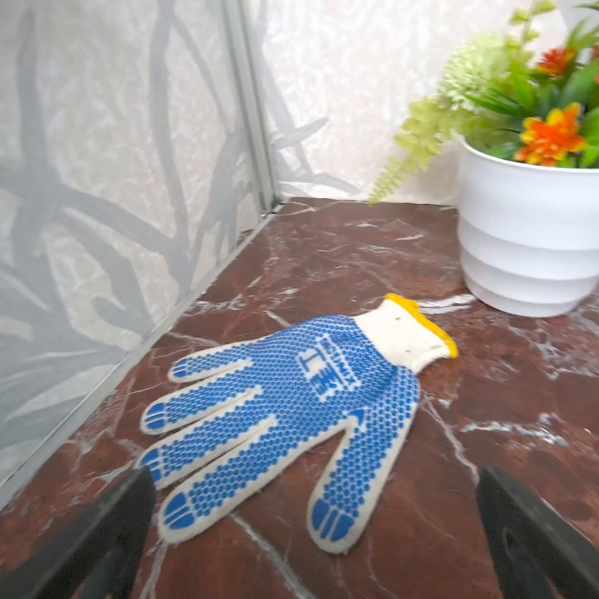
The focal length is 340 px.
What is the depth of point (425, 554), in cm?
16.0
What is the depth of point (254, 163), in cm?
50.3
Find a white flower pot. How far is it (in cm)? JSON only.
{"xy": [548, 227], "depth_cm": 20.7}
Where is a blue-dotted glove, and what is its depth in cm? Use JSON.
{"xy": [299, 385], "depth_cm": 23.6}
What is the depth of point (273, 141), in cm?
50.1
